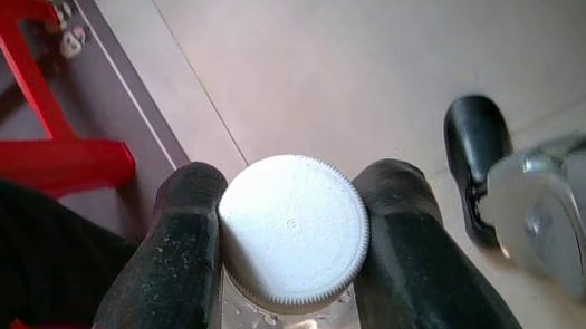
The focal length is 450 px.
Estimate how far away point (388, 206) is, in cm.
7.9
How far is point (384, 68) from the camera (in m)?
0.606
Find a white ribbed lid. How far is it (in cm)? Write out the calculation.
Location: (294, 218)
Opposite edges: (288, 155), (301, 310)
Span in the image = sqrt((301 - 288)^2 + (310 - 155)^2) = 156 px
Actual span ≈ 2.8 cm
Distance = focal length * actual span / span in the image = 450 * 2.8 / 156 = 8.1 cm
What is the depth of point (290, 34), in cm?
64.4
